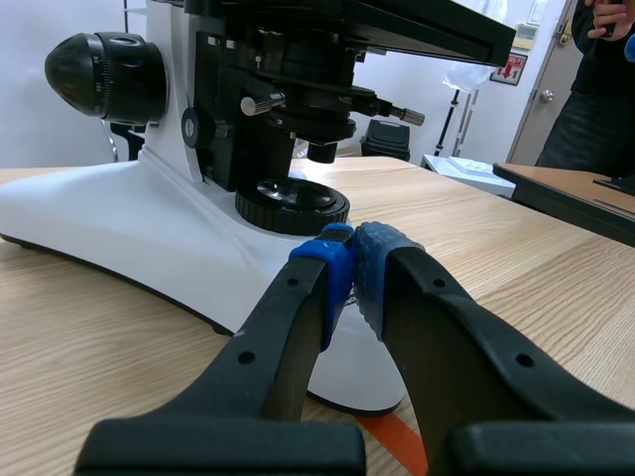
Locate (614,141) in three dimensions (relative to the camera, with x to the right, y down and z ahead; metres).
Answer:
(0.851, -0.301, 1.118)

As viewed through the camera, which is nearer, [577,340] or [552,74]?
[577,340]

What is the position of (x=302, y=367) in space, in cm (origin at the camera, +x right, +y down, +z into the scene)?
(-0.5, 3.2, 10.1)

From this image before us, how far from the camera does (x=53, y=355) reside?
0.194 metres

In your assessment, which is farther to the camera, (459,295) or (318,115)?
(318,115)

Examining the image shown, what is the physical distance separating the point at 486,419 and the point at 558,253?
1.517 feet

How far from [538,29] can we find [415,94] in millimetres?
898

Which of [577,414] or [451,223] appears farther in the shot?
[451,223]

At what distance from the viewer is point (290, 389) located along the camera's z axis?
88 millimetres

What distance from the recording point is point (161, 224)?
0.734 feet

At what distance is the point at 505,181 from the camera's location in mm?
1079

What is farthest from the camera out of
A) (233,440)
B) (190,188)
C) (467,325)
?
(190,188)

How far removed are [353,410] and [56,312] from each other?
0.176 meters

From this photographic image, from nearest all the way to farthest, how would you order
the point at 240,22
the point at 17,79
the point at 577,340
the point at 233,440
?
the point at 233,440 < the point at 240,22 < the point at 577,340 < the point at 17,79

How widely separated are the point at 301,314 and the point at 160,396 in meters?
0.127

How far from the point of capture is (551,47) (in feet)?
7.879

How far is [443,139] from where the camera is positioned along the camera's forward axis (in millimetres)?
2357

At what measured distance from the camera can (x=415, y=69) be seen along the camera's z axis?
221.0 centimetres

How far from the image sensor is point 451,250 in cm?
41.6

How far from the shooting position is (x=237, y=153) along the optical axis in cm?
22.7

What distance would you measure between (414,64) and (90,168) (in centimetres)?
225.6

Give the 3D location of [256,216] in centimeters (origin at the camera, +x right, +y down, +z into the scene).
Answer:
(-3.3, -1.4, 19.9)

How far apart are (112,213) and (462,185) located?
1.973 ft
